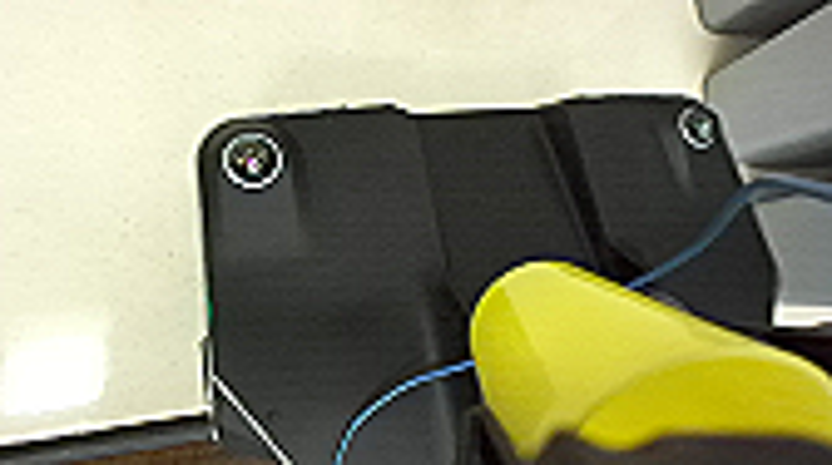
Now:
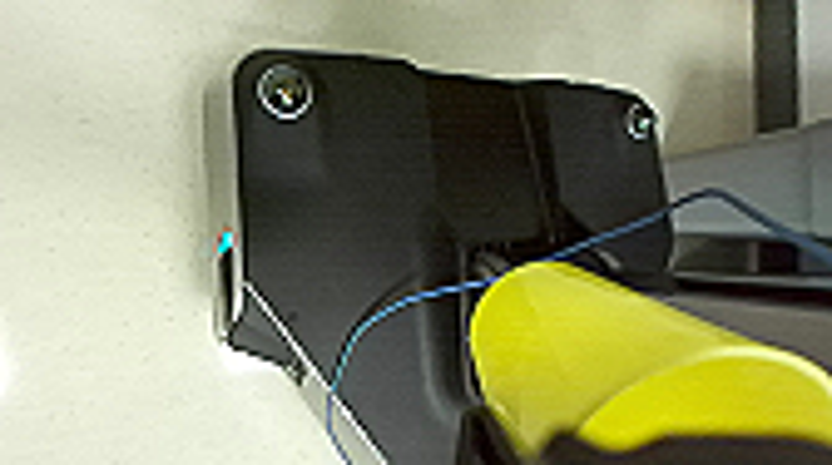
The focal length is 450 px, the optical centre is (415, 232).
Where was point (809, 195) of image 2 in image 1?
out of view
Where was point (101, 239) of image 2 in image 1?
[124, 332]
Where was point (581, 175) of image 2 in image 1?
[629, 203]
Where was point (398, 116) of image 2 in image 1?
[386, 166]
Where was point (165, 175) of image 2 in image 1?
[183, 259]
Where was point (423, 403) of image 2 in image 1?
out of view
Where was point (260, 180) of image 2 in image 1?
[229, 260]
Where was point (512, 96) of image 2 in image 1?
[531, 124]
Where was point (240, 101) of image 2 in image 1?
[205, 176]
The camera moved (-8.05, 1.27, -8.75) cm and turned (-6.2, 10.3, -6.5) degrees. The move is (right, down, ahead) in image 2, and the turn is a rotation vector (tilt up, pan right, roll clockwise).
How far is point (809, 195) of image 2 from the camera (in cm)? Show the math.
Same point in image 1: out of view, so can't triangulate
Depth: about 84.8 cm
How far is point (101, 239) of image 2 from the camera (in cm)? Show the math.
Same point in image 1: (124, 332)
Lens distortion: small
Corrected for the turn = (124, 332) rotated by (6.2, -10.3, 6.5) degrees = (-10, 250)
Disparity in x = -10 - 101 = -111 px
Pixels from centre = -10 - 415 = -425 px
Depth = (focal length * move right - pixels from centre * move ahead) / disparity = (450 * (-8.05) - (-425) * (-8.75)) / (-111) = (-3622.5 - 3718.75) / (-111) = -7341.25 / (-111) = 66.1 cm
